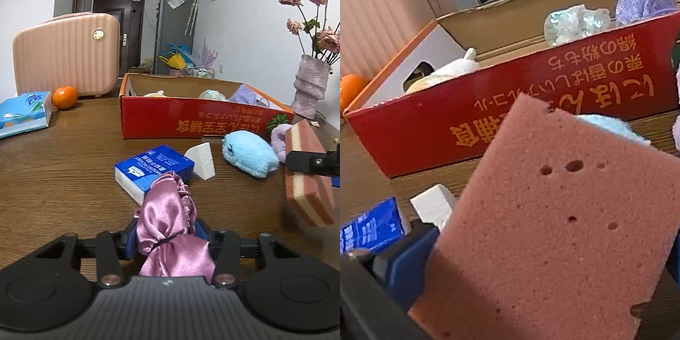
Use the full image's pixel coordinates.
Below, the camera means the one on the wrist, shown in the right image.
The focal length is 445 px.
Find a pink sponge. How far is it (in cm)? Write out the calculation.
Position in the image: (559, 232)
Edges: (451, 213), (653, 294)
Apparent span = √((653 - 451)² + (294 - 213)²) = 218 px
Real span ≈ 6.2 cm
Depth = focal length × real span / apparent span = 445 × 6.2 / 218 = 12.7 cm
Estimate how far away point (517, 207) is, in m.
0.126
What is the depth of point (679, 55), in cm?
27.3
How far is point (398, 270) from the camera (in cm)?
10.0
